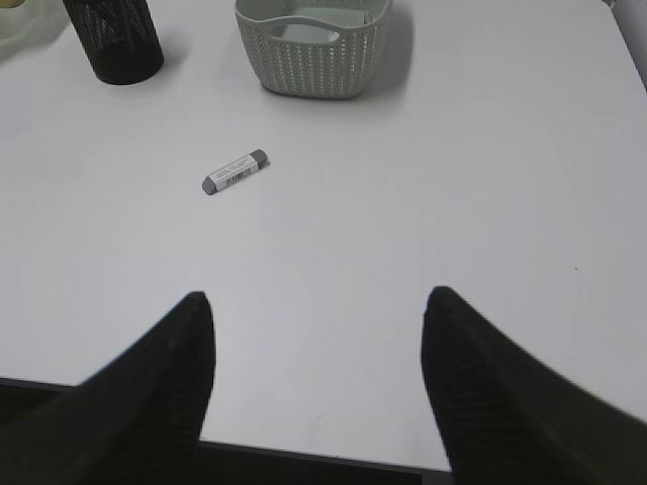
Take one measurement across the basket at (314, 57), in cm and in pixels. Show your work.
Physical size ≈ 13.5 cm
Opposite edges: (246, 50), (383, 50)
Size in the image = 383 - 246 = 137 px
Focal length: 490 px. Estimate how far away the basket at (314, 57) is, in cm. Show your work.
Distance from the camera = focal length × physical size / size in the image = 490 × 13.5 / 137 = 48.3 cm
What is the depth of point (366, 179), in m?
0.446
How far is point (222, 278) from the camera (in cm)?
38.5
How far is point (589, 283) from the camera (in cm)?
37.5
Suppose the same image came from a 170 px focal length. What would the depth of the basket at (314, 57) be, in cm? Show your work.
Distance from the camera = focal length × physical size / size in the image = 170 × 13.5 / 137 = 16.8 cm
